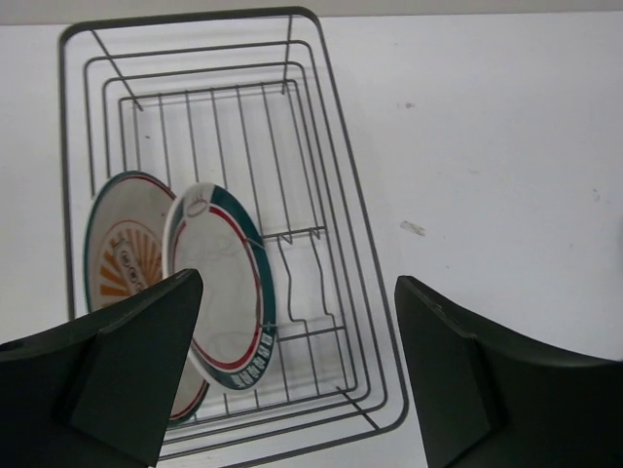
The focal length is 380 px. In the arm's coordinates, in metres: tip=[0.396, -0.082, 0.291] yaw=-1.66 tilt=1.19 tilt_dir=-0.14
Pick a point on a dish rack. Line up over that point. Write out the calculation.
Dish rack: at (224, 97)
Spot straight below the gripper: (276, 327)
Error right in the image ~ -0.075 m
Error up in the image ~ 0.276 m
Image right, in the arm's axes = (cos(yaw), sin(yaw)) = (cos(-1.66), sin(-1.66)) = (-0.089, -0.996)
Image up, in the arm's axes = (-sin(yaw), cos(yaw)) = (0.996, -0.089)
Move = error right * image right + error up * image up = -0.075 * (-0.089, -0.996) + 0.276 * (0.996, -0.089) = (0.282, 0.050) m
New position = tip + move = (0.396, -0.082) + (0.282, 0.050) = (0.678, -0.032) m
Length of the move = sqrt(0.282**2 + 0.050**2) = 0.286 m
Lined up before the move (within 0.02 m)? 0.286 >= 0.02, so no
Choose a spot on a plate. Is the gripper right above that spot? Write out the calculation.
Plate: at (212, 238)
Spot straight below the gripper: (276, 327)
Error right in the image ~ -0.061 m
Error up in the image ~ 0.070 m
Image right, in the arm's axes = (cos(yaw), sin(yaw)) = (cos(-1.66), sin(-1.66)) = (-0.089, -0.996)
Image up, in the arm's axes = (-sin(yaw), cos(yaw)) = (0.996, -0.089)
Move = error right * image right + error up * image up = -0.061 * (-0.089, -0.996) + 0.070 * (0.996, -0.089) = (0.075, 0.055) m
New position = tip + move = (0.396, -0.082) + (0.075, 0.055) = (0.471, -0.027) m
Length of the move = sqrt(0.075**2 + 0.055**2) = 0.093 m
Lined up (within 0.02 m)? 0.093 >= 0.02, so no
